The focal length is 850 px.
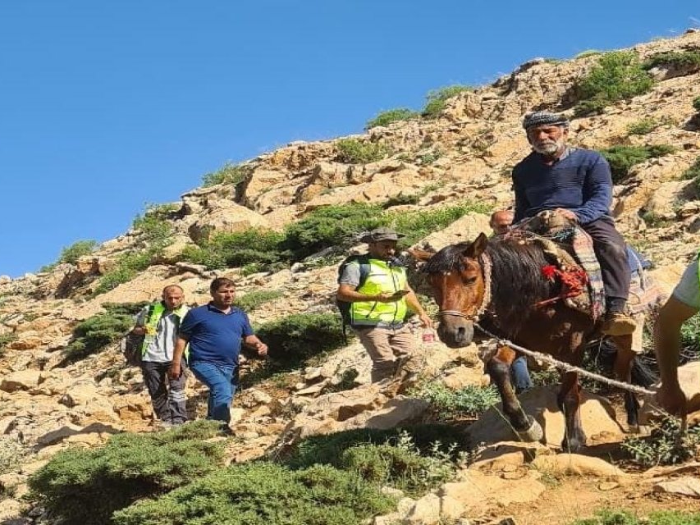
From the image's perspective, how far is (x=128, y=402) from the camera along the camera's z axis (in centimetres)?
1216

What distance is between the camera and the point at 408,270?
13.2 m

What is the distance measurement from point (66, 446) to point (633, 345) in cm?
651

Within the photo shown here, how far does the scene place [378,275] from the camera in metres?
7.98

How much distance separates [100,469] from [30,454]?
3.88m

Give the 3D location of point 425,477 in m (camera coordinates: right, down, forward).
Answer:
(0.52, 1.49, 5.84)

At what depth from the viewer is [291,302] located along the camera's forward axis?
16.5m

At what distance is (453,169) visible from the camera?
25.0 meters

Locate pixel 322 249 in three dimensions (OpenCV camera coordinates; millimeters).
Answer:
(-661, -305, 20390)

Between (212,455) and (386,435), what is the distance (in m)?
1.71

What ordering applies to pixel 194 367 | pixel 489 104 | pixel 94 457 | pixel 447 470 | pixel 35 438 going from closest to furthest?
pixel 447 470 < pixel 94 457 < pixel 194 367 < pixel 35 438 < pixel 489 104

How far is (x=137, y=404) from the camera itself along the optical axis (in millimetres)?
12131

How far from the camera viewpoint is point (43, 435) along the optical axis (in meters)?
10.8

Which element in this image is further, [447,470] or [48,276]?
[48,276]

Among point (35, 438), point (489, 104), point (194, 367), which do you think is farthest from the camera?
point (489, 104)

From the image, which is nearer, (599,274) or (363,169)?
(599,274)

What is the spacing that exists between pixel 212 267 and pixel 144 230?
9508mm

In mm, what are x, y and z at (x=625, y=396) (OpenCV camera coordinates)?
(2254, 1098, 6787)

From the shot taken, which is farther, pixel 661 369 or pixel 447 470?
pixel 447 470

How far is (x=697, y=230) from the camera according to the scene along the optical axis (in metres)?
13.1

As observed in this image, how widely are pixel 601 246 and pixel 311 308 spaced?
32.2ft

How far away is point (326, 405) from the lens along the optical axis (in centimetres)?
850

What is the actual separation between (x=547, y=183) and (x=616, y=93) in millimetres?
20763
